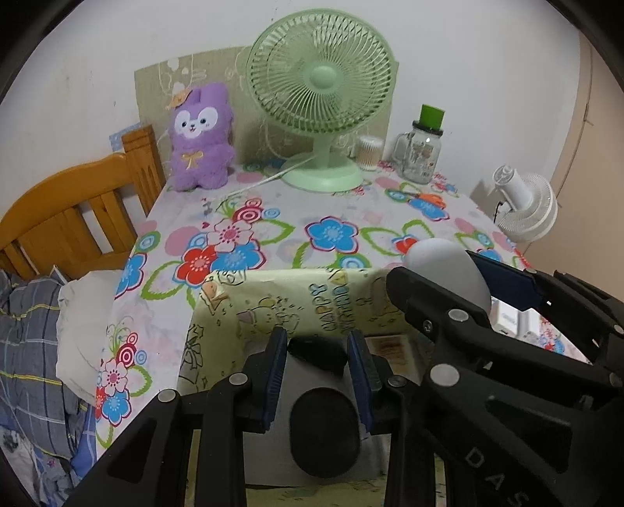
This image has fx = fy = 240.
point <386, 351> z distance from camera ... 7.6 inches.
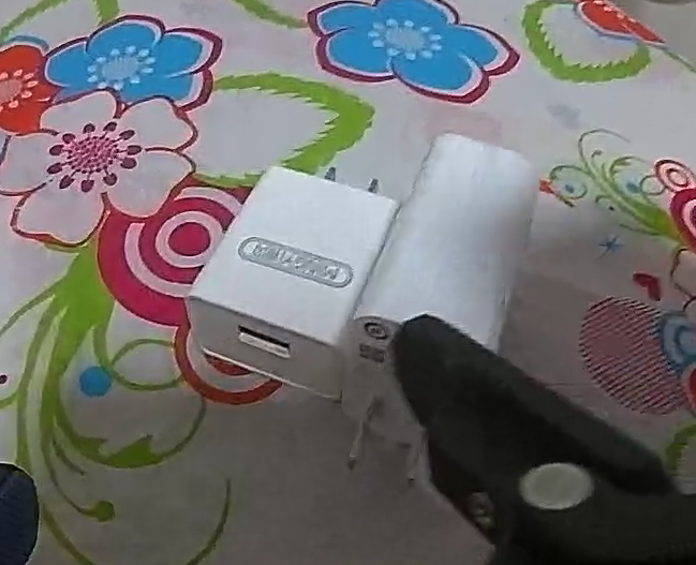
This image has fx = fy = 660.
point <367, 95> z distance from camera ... 9.0 inches.
